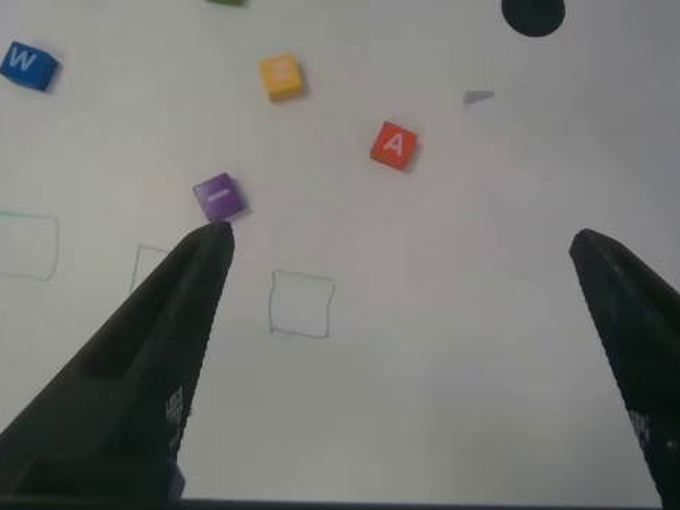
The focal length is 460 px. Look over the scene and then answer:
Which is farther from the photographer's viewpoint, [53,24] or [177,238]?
[53,24]

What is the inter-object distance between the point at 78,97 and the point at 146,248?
0.470ft

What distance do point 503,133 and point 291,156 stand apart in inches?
7.25

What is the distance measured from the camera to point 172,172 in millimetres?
387

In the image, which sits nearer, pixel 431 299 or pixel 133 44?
pixel 431 299

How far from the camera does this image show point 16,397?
36.3 centimetres

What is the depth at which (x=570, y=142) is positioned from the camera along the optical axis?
15.40 inches

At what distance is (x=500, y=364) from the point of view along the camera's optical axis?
36.5cm

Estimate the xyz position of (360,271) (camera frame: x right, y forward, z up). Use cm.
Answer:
(1.7, 37.6, -1.3)

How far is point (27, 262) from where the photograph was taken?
37.7cm

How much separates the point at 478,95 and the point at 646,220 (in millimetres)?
182

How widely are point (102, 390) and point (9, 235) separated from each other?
377 mm

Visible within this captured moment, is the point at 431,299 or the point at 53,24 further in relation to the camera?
the point at 53,24

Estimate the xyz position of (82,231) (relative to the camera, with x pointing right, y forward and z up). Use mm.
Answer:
(-206, 381, 19)

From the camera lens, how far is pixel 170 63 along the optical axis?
1.314ft

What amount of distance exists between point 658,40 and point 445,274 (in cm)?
29.7

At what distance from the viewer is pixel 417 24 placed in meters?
0.405

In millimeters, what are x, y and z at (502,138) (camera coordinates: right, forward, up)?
(141, 392, 101)

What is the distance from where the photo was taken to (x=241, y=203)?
0.373 meters

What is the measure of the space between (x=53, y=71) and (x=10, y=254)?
156mm

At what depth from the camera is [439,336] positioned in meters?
0.369
